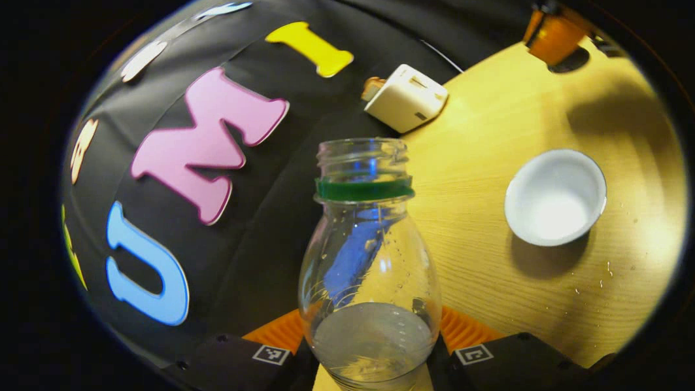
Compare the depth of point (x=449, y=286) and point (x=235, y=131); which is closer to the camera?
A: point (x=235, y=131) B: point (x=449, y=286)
B
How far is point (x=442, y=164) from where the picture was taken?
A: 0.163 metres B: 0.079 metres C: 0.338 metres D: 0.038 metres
C
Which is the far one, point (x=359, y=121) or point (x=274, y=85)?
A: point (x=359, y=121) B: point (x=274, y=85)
A
